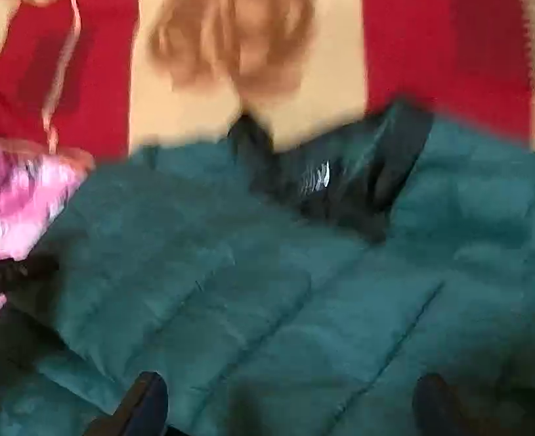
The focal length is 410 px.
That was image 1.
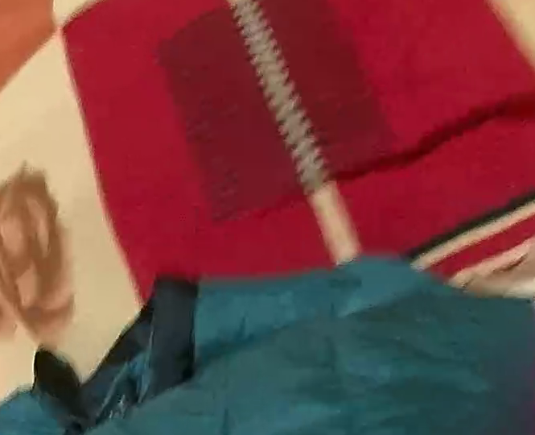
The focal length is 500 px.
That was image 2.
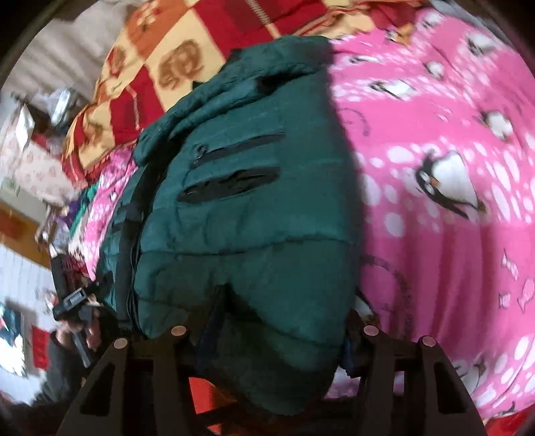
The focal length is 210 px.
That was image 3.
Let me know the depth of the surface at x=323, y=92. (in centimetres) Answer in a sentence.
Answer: The camera sees the surface at x=323, y=92 at a depth of 15.8 cm.
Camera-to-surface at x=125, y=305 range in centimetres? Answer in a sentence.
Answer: The surface at x=125, y=305 has a depth from the camera of 20.1 cm.
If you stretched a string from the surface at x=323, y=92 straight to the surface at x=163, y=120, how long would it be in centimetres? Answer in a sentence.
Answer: The vector from the surface at x=323, y=92 to the surface at x=163, y=120 has a length of 27.2 cm.
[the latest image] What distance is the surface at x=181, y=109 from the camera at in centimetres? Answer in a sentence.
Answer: The z-distance from the camera to the surface at x=181, y=109 is 25.9 cm.
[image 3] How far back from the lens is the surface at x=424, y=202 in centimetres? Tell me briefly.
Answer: The surface at x=424, y=202 is at a depth of 9.8 cm.
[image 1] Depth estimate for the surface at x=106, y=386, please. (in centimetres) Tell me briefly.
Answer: The camera depth at the surface at x=106, y=386 is 19.2 cm.
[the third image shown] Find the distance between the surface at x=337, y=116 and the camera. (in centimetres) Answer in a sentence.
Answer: From the lens, the surface at x=337, y=116 is about 15.5 cm away.
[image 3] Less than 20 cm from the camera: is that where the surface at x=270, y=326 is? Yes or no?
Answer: Yes.
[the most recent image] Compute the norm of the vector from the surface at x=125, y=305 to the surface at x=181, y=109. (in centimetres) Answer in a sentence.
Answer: The surface at x=181, y=109 lies at a distance from the surface at x=125, y=305 of about 29.5 cm.
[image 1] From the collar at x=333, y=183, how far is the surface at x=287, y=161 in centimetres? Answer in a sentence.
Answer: The vector from the collar at x=333, y=183 to the surface at x=287, y=161 has a length of 4.9 cm.
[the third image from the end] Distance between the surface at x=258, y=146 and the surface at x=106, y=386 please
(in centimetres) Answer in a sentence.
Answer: The distance separating the surface at x=258, y=146 and the surface at x=106, y=386 is roughly 23.6 cm.
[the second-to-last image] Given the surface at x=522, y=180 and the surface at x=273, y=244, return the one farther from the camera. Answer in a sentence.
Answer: Between the surface at x=273, y=244 and the surface at x=522, y=180, the one that lies farther from the camera is the surface at x=273, y=244.
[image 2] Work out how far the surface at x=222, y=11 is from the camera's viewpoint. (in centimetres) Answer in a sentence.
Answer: Along the camera's viewing axis, the surface at x=222, y=11 is 31.0 cm out.
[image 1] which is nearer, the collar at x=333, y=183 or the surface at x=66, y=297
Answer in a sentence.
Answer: When the collar at x=333, y=183 and the surface at x=66, y=297 are compared by distance to the camera, the closer is the surface at x=66, y=297.
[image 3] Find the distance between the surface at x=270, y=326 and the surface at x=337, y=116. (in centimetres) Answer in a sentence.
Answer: The surface at x=337, y=116 lies at a distance from the surface at x=270, y=326 of about 17.5 cm.
